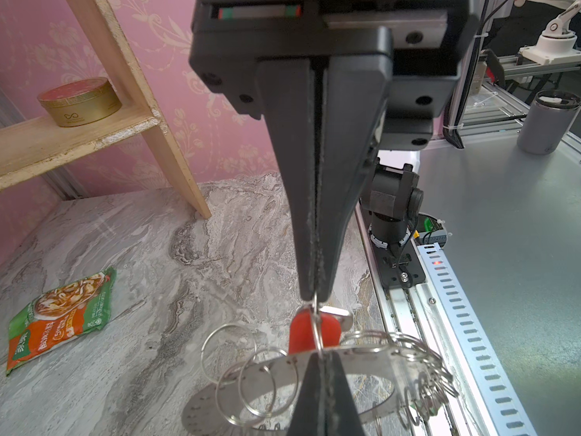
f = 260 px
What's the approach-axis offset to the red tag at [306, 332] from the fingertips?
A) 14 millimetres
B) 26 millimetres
A
